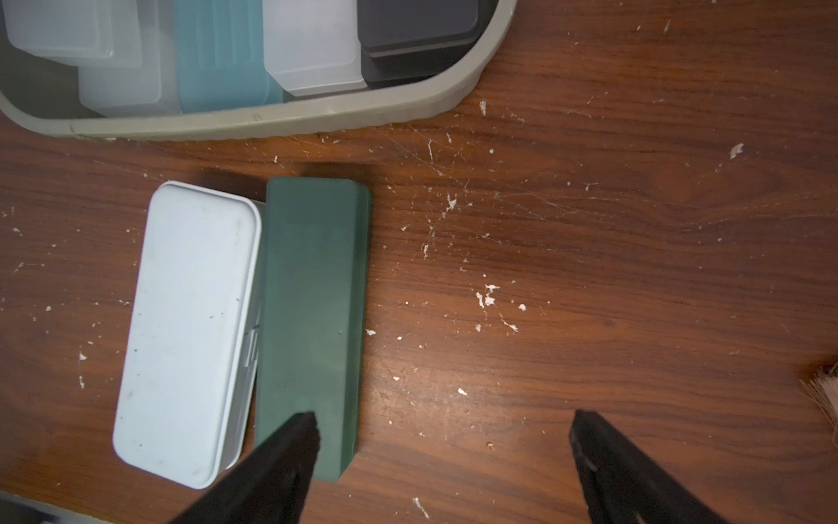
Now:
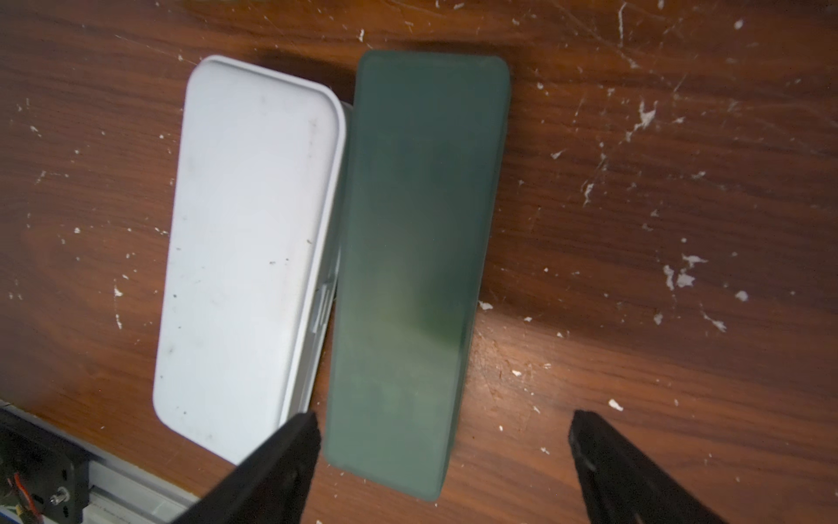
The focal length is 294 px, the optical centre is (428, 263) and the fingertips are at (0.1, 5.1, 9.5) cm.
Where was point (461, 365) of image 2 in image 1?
[350, 375]
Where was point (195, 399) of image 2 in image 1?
[150, 432]
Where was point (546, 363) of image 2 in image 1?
[415, 368]
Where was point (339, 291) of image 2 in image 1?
[262, 333]
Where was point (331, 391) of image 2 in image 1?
[258, 409]
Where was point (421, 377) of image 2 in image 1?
[323, 388]
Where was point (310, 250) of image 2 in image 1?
[239, 306]
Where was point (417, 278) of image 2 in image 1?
[315, 318]
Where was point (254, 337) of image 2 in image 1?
[198, 374]
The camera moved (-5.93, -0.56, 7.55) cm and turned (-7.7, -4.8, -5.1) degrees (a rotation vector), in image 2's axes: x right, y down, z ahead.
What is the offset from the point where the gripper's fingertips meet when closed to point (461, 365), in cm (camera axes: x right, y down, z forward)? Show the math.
Same point in image 1: (350, 375)
Lens distortion: small
Corrected for the turn = (350, 375) rotated by (7.7, 4.8, 5.1) degrees = (371, 324)
Disparity in x = 371 − 461 = -90 px
Pixels from centre = 371 − 428 = -57 px
Depth = (focal length × move right − pixels from centre × move ahead) / disparity = (294 × (-5.93) − (-57) × 7.55) / (-90) = (-1743.42 − (-430.35)) / (-90) = -1313.07 / (-90) = 14.6 cm
Right of the camera ≈ 1.6 cm
Down from the camera ≈ 4.7 cm
From the fingertips = (right, down, depth) − fingertips = (1.6, 4.7, 14.6) − (0.1, 5.1, 9.5) = (1.5, -0.4, 5.1) cm
Between the fingers? no
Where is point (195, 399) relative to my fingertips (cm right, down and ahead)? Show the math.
Same point in image 1: (150, 432)
Lens distortion: small, but non-square pixels can throw off triangulation
Estimated depth ≈ 16.9 cm
Right of the camera ≈ -13.5 cm
Down from the camera ≈ 7.3 cm
From the fingertips = (right, down, depth) − fingertips = (-13.5, 7.3, 16.9) − (0.1, 5.1, 9.5) = (-13.6, 2.2, 7.4) cm
Between the fingers? no
